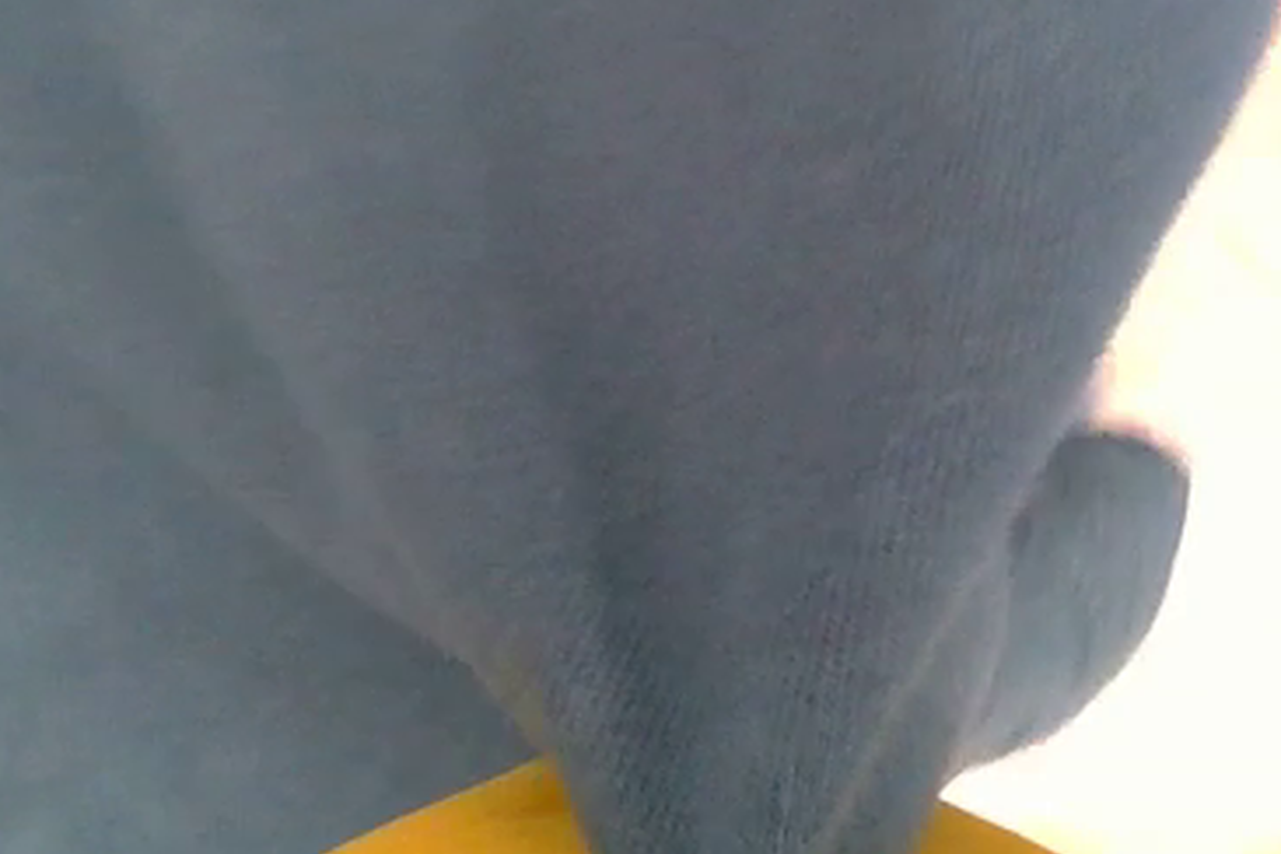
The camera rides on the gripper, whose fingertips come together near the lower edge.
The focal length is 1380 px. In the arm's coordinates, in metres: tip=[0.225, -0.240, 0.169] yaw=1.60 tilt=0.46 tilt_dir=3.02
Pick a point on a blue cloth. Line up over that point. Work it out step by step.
Blue cloth: pixel (386, 103)
Where the gripper would land: (629, 512)
Error right in the picture ≈ -0.039 m
Error up in the picture ≈ 0.068 m
Picture right, in the arm's axes = (cos(yaw), sin(yaw)) = (cos(1.60), sin(1.60)) = (-0.029, 1.000)
Picture up, in the arm's axes = (-sin(yaw), cos(yaw)) = (-1.000, -0.029)
Move = error right · picture right + error up · picture up = -0.039 · (-0.029, 1.000) + 0.068 · (-1.000, -0.029) = (-0.067, -0.041) m
Goal = tip + move = (0.225, -0.240) + (-0.067, -0.041) = (0.158, -0.281) m
Distance to move = √((-0.067)² + (-0.041)²) = 0.079 m
Already lined up (within 0.02 m)? 0.079 ≥ 0.02, so no
